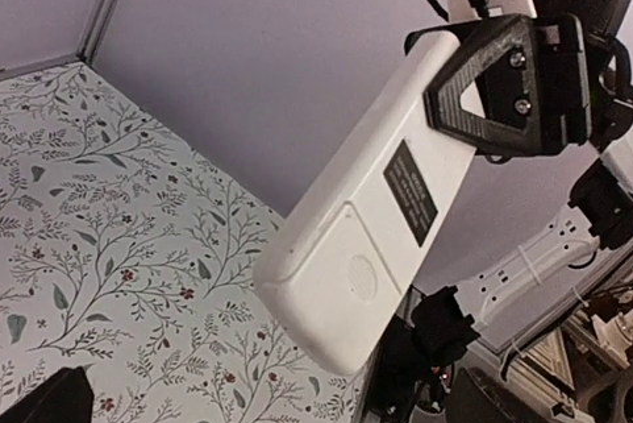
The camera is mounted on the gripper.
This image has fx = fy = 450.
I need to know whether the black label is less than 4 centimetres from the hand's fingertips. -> No.
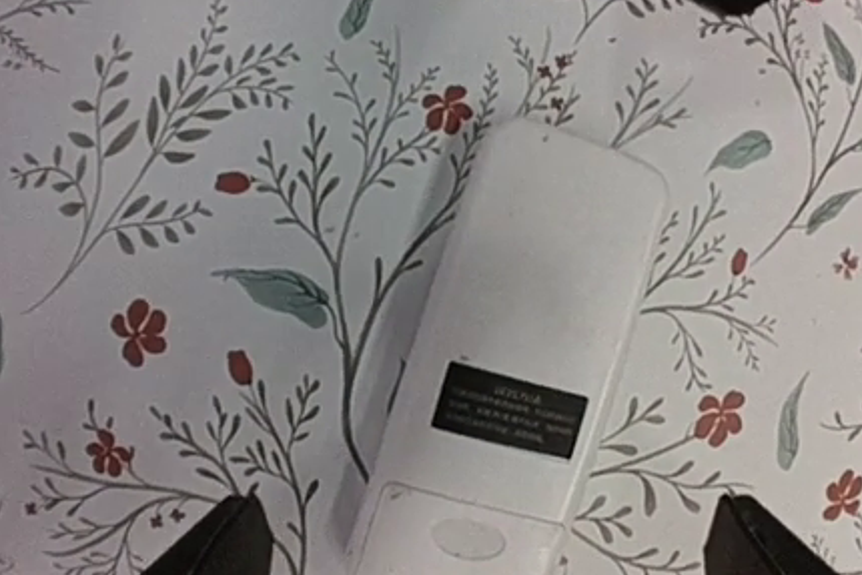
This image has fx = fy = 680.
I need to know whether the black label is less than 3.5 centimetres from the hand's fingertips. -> No.
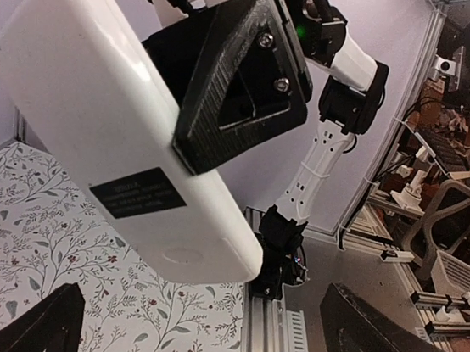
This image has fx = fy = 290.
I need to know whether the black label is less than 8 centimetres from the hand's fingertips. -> Yes.
